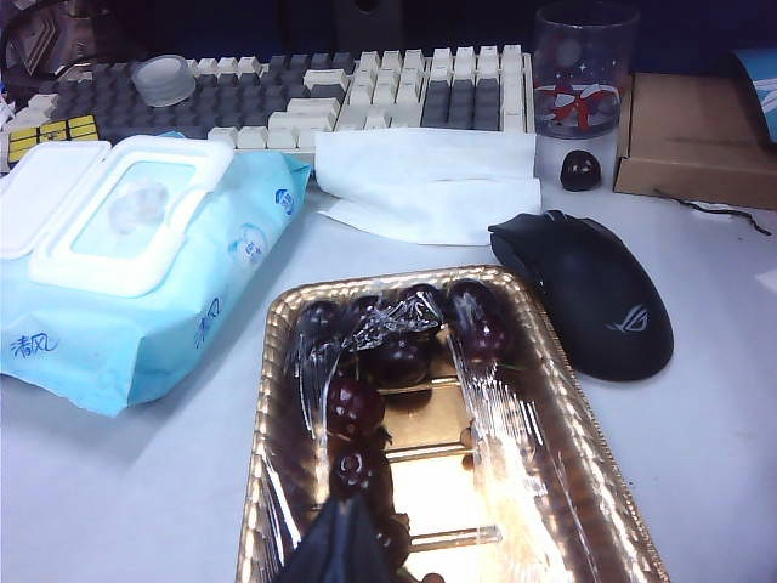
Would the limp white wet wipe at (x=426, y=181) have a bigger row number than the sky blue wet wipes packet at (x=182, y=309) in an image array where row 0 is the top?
No.
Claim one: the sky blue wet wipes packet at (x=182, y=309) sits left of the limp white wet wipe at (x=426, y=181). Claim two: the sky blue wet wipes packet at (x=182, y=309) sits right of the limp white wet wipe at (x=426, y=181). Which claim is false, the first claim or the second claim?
The second claim.
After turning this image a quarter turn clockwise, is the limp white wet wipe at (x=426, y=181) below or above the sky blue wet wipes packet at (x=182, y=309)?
Below.
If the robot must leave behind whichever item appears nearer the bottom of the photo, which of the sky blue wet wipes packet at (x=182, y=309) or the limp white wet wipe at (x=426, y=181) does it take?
The limp white wet wipe.
